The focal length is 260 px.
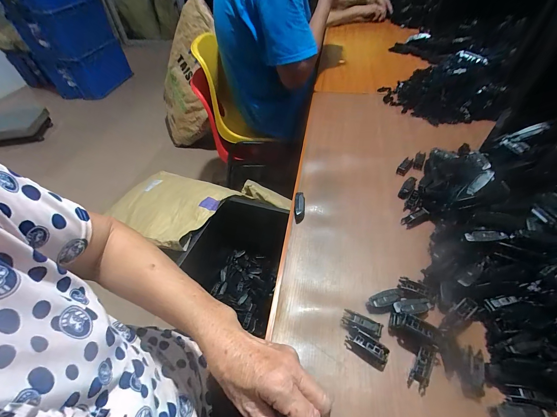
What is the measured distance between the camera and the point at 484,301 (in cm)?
32.2

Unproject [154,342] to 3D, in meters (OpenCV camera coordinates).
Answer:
(-0.191, 0.207, 0.395)

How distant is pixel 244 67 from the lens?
81.1 cm

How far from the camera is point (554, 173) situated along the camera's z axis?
36.9 centimetres

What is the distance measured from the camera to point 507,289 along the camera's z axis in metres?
0.316

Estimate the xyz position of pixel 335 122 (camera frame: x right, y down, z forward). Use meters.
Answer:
(0.164, -0.247, 0.737)

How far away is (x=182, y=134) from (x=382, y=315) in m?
1.587

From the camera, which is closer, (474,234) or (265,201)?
(474,234)

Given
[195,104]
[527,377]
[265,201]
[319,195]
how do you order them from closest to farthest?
[527,377] < [319,195] < [265,201] < [195,104]

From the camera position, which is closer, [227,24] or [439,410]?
[439,410]

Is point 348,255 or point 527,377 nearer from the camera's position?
point 527,377

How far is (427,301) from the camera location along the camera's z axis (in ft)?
1.089

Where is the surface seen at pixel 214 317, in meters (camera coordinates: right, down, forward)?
(-0.069, 0.118, 0.277)

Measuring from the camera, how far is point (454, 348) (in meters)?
0.301

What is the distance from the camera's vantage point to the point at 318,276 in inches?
14.92

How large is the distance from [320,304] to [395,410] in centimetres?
13.2

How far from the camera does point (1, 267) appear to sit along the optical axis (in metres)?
0.186

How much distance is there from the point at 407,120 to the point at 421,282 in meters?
0.517

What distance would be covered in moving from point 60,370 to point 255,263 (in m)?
0.831

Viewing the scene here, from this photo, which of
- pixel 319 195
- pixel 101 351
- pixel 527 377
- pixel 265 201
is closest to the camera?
pixel 101 351

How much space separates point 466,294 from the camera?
0.330 metres

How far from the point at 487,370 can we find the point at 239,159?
93.2 cm

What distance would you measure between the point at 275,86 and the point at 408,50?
714 millimetres
